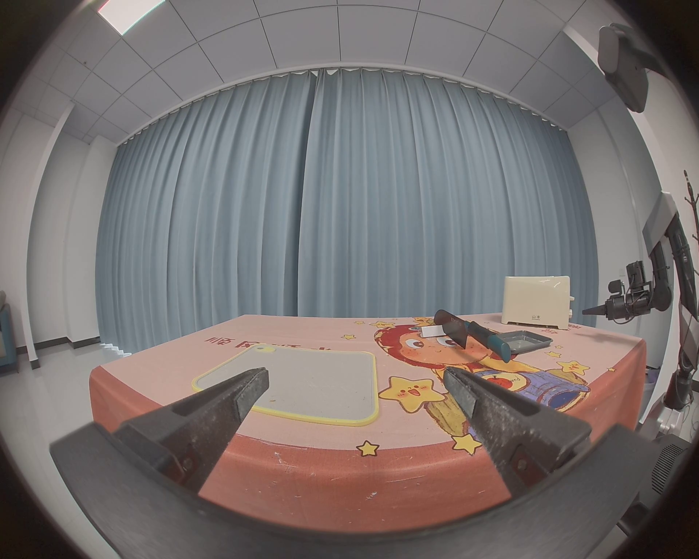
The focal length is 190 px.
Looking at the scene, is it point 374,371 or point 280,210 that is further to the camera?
point 280,210

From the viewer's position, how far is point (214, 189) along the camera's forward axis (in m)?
1.213

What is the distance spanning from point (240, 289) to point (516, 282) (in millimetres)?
1491

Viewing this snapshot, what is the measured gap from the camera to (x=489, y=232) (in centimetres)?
119.3

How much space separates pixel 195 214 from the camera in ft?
4.005

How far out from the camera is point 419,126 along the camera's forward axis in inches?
47.35

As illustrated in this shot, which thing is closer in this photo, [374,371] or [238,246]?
[374,371]

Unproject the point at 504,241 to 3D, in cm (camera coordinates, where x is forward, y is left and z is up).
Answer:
(119.0, -118.3, 28.9)

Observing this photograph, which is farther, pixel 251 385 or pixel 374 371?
pixel 374 371

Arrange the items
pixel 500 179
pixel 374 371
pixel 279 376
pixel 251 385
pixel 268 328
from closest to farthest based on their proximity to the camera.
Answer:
pixel 251 385
pixel 279 376
pixel 374 371
pixel 268 328
pixel 500 179

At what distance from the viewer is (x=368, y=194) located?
3.940 ft

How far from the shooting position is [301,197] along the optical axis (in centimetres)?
119.4

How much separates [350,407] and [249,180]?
153.4 cm

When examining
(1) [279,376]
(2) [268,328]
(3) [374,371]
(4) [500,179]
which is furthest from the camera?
(4) [500,179]

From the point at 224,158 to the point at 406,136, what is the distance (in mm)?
1456

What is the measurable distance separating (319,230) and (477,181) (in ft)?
4.123

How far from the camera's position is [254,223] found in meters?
1.205

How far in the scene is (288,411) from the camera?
0.596ft

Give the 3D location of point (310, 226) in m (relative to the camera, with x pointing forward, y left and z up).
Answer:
(1.188, 0.251, 0.337)

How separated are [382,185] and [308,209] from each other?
52.3 centimetres

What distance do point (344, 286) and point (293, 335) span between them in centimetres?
76.0

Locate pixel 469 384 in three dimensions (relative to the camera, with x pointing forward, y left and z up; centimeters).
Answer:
(7.2, -5.6, -4.9)

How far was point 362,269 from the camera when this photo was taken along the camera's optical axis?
1198 millimetres
